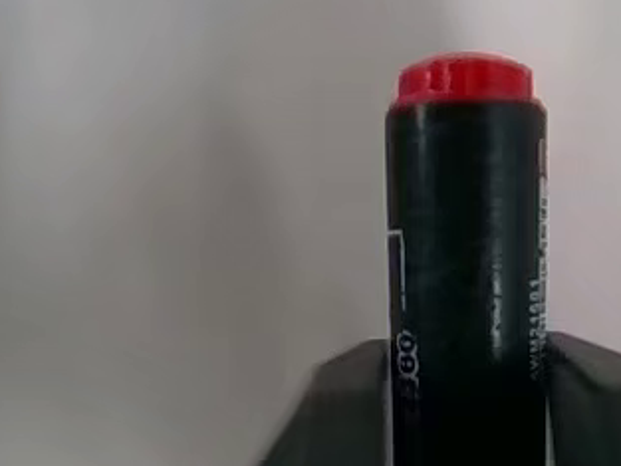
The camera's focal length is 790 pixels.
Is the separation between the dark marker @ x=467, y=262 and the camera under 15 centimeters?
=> yep
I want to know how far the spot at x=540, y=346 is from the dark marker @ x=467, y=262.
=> 1.4 centimeters
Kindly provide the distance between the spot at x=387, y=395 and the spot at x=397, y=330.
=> 0.8 centimeters
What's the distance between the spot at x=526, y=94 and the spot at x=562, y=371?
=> 3.2 centimeters
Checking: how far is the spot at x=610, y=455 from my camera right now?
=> 6.7 centimeters
